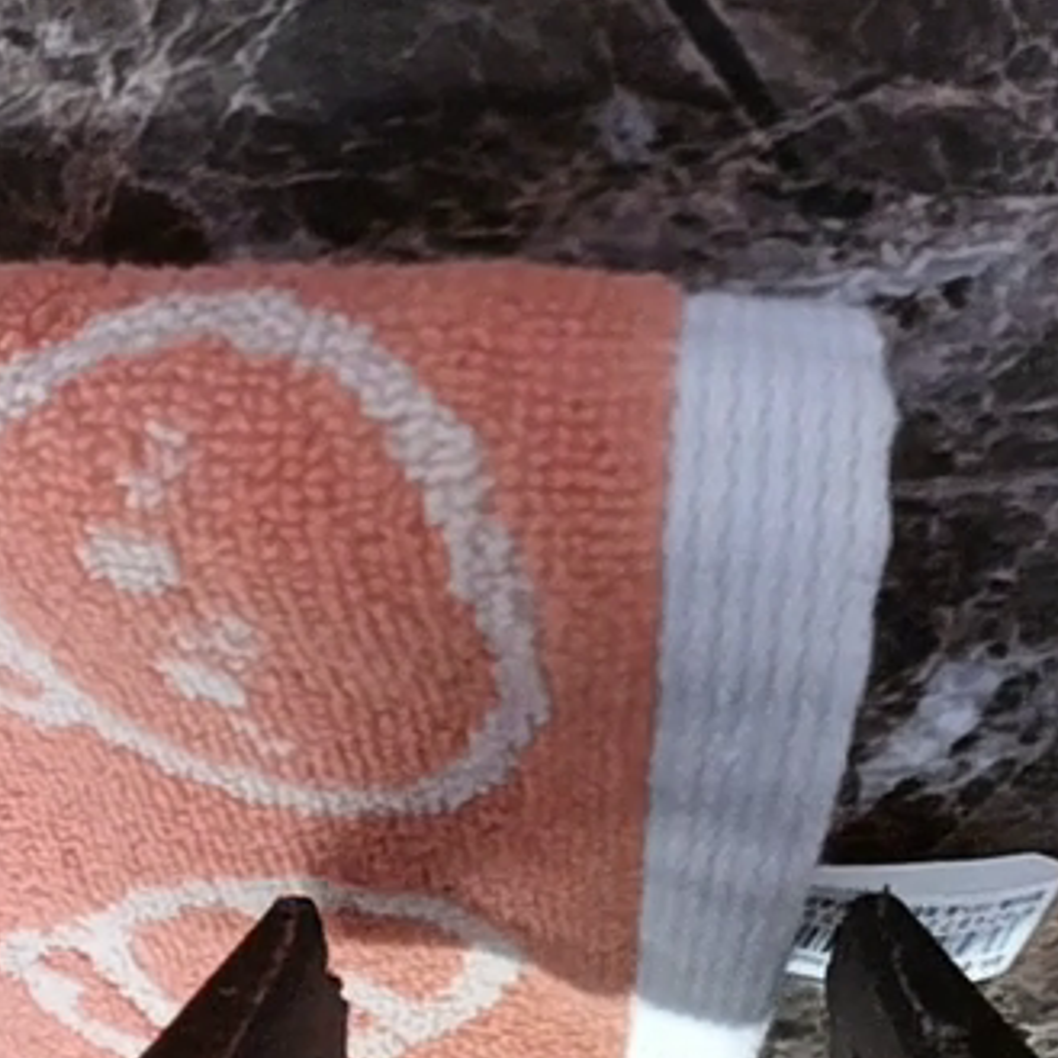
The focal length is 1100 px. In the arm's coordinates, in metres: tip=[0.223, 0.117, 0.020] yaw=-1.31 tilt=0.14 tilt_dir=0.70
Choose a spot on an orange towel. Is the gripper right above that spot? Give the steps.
Orange towel: pixel (49, 619)
Where the gripper would land: (584, 953)
Error right in the picture ~ -0.044 m
Error up in the picture ~ 0.036 m
Picture right, in the arm's axes = (cos(yaw), sin(yaw)) = (cos(-1.31), sin(-1.31)) = (0.258, -0.966)
Picture up, in the arm's axes = (-sin(yaw), cos(yaw)) = (0.966, 0.258)
Move = error right * picture right + error up * picture up = -0.044 * (0.258, -0.966) + 0.036 * (0.966, 0.258) = (0.023, 0.052) m
Goal = tip + move = (0.223, 0.117) + (0.023, 0.052) = (0.246, 0.169) m
Distance to move = sqrt(0.023**2 + 0.052**2) = 0.057 m
Lined up (within 0.02 m)? 0.057 >= 0.02, so no
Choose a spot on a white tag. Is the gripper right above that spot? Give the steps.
White tag: pixel (979, 905)
Where the gripper would land: (584, 953)
Error right in the picture ~ 0.039 m
Error up in the picture ~ -0.003 m
Picture right, in the arm's axes = (cos(yaw), sin(yaw)) = (cos(-1.31), sin(-1.31)) = (0.258, -0.966)
Picture up, in the arm's axes = (-sin(yaw), cos(yaw)) = (0.966, 0.258)
Move = error right * picture right + error up * picture up = 0.039 * (0.258, -0.966) + (-0.003) * (0.966, 0.258) = (0.007, -0.038) m
Goal = tip + move = (0.223, 0.117) + (0.007, -0.038) = (0.230, 0.079) m
Distance to move = sqrt(0.007**2 + (-0.038)**2) = 0.039 m
Lined up (within 0.02 m)? 0.039 >= 0.02, so no
